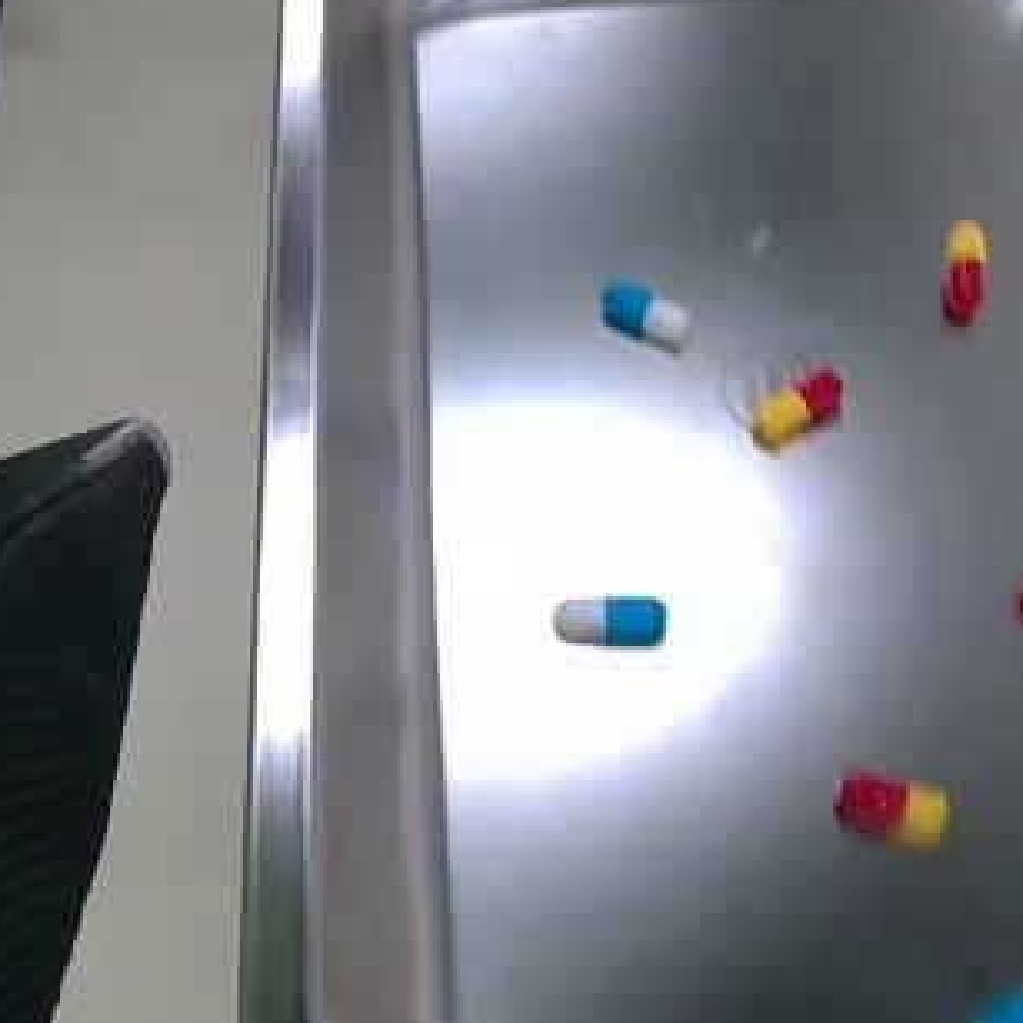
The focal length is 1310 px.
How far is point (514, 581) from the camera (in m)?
0.243
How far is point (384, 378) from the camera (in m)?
0.262
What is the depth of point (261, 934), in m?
0.187
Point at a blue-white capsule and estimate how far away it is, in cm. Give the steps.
Location: (634, 311)
Edge pixels: (605, 295), (685, 335)
Size in the image = √((685 − 605)² + (335 − 295)²) = 89 px
Actual size ≈ 1.9 cm
Depth = focal length × actual size / size in the image = 1310 × 1.9 / 89 = 28.0 cm
